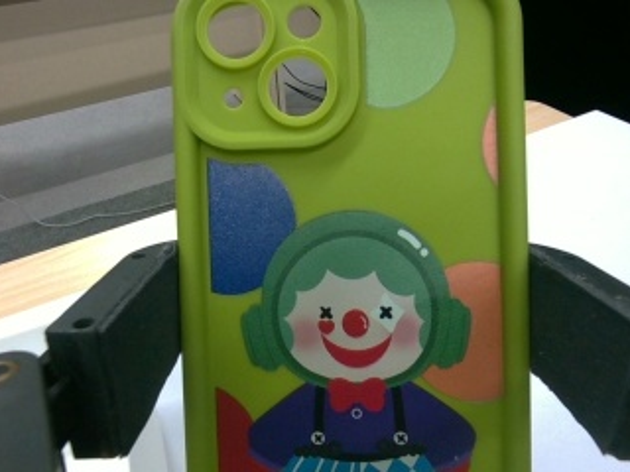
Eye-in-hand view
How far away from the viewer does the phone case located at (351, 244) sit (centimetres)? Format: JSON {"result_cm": 8.4}
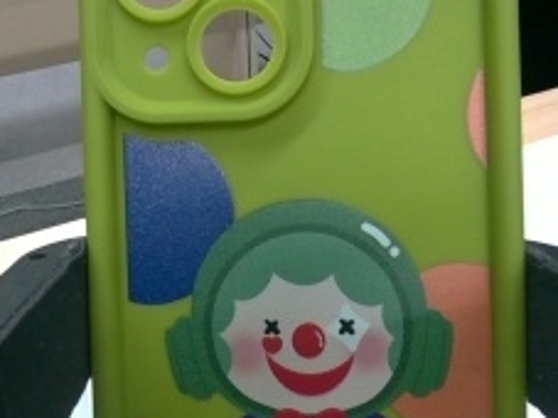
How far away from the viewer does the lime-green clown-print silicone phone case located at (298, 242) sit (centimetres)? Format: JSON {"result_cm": 8.4}
